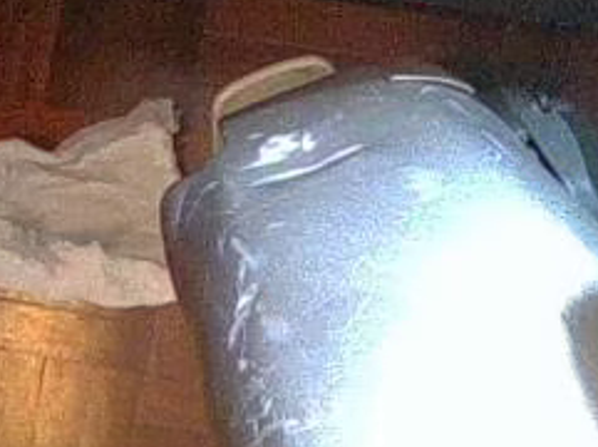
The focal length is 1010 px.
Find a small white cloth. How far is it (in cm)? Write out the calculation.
Pixel: (70, 227)
Opposite edges: (73, 139), (81, 302)
Span in the image = √((81 - 73)² + (302 - 139)²) = 163 px
Real span ≈ 8.6 cm
Depth = focal length × real span / span in the image = 1010 × 8.6 / 163 = 53.3 cm
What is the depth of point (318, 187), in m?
0.139
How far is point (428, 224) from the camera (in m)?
0.122
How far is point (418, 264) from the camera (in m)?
0.116
